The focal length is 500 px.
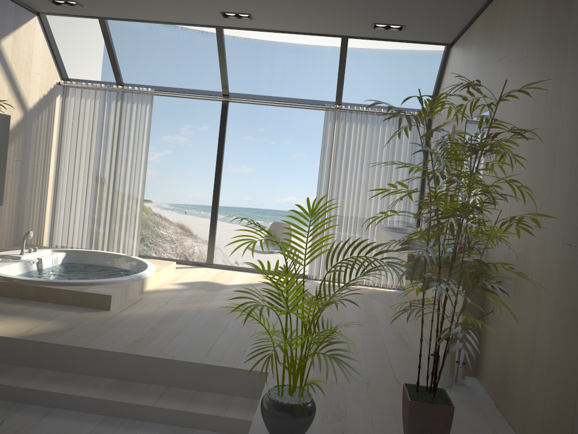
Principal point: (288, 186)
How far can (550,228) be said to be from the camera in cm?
246

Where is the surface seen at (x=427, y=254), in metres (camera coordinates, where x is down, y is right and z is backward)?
(0.27, 0.56, -2.02)

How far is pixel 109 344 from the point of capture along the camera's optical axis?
326 centimetres

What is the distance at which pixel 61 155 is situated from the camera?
6185mm

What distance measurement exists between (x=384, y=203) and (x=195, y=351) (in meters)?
3.22

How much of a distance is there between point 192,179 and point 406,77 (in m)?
7.53

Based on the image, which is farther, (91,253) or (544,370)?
(91,253)

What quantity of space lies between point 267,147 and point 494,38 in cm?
1282

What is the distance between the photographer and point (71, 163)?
6.18 metres

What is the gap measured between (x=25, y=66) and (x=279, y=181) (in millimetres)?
11237

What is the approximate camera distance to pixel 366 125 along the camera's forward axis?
586cm

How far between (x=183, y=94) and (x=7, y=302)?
3.05m

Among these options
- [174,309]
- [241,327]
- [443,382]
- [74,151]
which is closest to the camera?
[443,382]

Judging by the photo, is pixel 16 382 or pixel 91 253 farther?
pixel 91 253

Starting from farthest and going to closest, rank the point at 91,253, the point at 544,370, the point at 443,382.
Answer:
1. the point at 91,253
2. the point at 443,382
3. the point at 544,370

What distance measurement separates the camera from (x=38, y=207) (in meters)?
6.00

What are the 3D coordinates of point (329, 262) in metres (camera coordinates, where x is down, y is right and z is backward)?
(0.90, 0.49, -5.95)

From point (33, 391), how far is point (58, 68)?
4358mm

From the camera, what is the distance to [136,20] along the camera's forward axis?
18.1 feet

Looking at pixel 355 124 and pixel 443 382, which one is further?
pixel 355 124

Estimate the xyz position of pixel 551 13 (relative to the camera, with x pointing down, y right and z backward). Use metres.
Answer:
(-0.95, 1.43, -2.72)

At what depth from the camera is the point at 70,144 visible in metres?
6.15

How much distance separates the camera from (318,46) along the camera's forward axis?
16.2 metres
